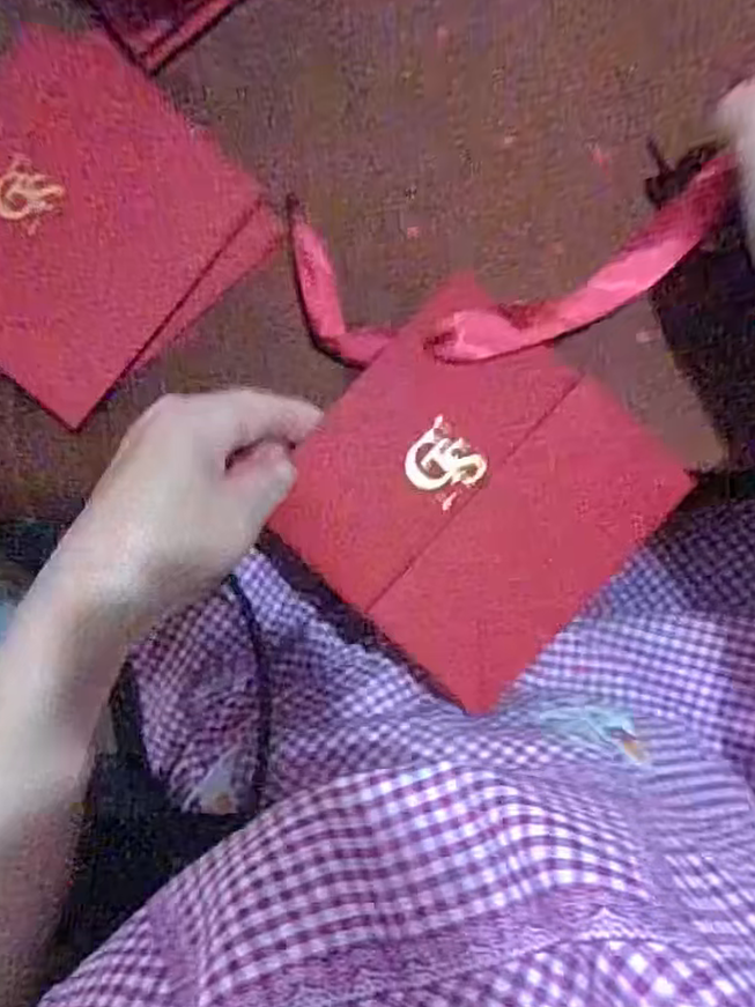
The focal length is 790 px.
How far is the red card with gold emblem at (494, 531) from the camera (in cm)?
34.6
